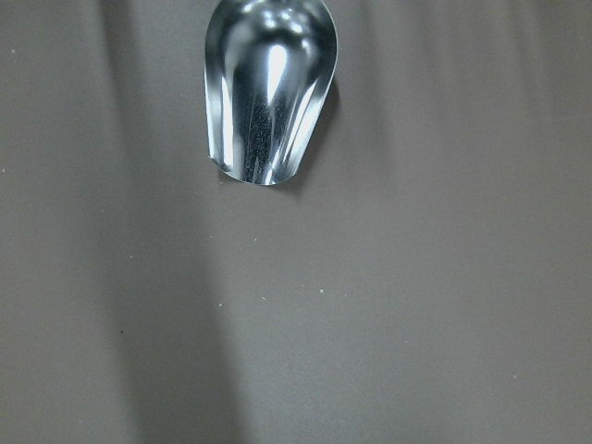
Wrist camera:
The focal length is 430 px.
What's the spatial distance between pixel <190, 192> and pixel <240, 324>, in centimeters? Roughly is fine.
Estimated: 11 cm.
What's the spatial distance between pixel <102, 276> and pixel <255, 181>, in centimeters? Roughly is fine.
Estimated: 15 cm.
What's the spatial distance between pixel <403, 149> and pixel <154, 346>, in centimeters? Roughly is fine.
Estimated: 26 cm.
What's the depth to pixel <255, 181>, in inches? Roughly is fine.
Looks like 13 in.
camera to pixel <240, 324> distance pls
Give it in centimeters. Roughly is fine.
Somewhere near 35 cm.
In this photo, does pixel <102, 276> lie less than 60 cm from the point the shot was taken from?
Yes.
